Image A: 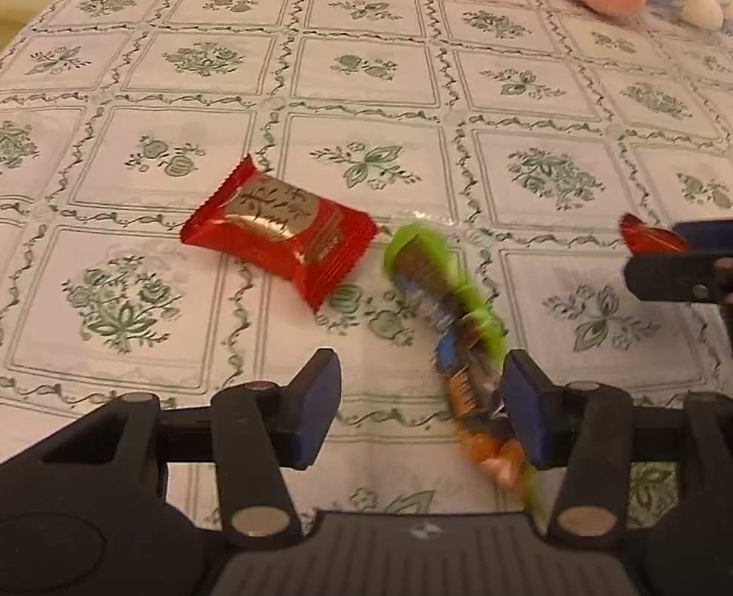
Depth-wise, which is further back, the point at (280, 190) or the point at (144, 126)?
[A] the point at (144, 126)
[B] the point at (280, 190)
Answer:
[A]
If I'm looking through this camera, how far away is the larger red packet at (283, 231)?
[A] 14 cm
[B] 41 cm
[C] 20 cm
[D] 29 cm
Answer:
[C]
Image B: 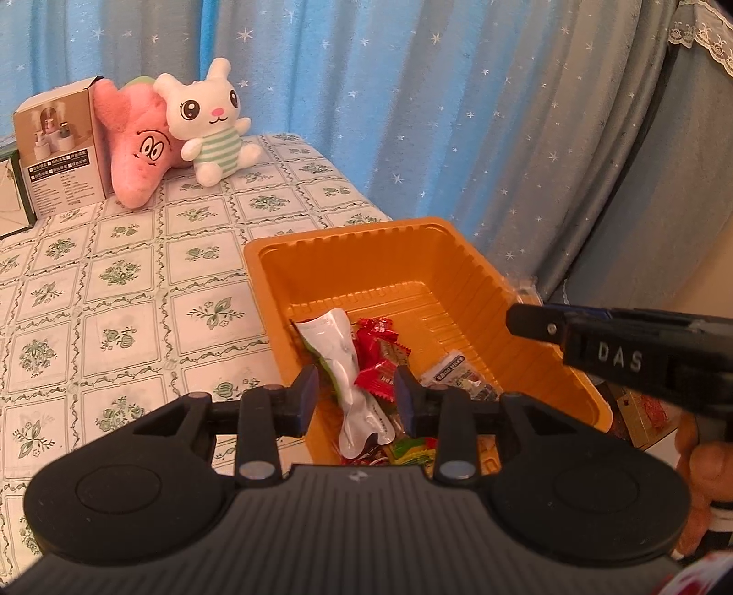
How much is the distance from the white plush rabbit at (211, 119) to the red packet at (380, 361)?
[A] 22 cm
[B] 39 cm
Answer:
[B]
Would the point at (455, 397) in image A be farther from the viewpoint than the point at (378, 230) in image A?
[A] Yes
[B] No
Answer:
[B]
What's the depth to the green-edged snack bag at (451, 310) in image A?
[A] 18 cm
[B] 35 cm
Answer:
[A]
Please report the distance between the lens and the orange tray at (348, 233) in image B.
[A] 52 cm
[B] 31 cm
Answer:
[B]
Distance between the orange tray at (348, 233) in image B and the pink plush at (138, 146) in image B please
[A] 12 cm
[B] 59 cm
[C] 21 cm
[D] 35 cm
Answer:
[D]
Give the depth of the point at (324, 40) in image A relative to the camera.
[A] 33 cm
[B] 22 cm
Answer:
[A]
